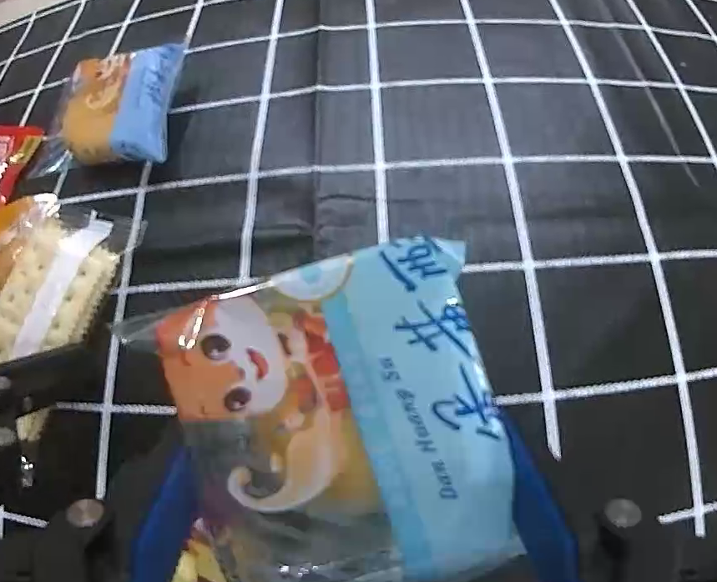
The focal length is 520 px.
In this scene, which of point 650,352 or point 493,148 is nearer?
point 650,352

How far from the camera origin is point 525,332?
162 millimetres

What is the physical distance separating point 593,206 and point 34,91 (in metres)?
0.305

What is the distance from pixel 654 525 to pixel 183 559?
4.99 inches

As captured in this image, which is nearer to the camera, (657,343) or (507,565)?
(507,565)

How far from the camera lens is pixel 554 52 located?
8.41 inches

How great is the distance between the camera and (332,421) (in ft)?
0.329

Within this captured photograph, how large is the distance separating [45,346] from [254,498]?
0.110 m

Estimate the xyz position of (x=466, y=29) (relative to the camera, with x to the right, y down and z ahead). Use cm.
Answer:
(5.3, -12.8, 22.5)

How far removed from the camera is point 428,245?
0.114 metres

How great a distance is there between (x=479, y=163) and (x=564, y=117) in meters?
0.048

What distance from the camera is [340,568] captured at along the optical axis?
0.311 ft

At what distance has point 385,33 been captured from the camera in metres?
0.228

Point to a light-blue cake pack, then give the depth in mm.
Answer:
[334,379], 103 mm

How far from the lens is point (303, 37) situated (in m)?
0.232

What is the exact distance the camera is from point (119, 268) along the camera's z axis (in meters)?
0.187

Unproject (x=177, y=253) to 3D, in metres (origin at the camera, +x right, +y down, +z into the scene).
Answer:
(-0.069, -0.014, 0.187)

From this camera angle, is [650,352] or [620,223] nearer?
[650,352]
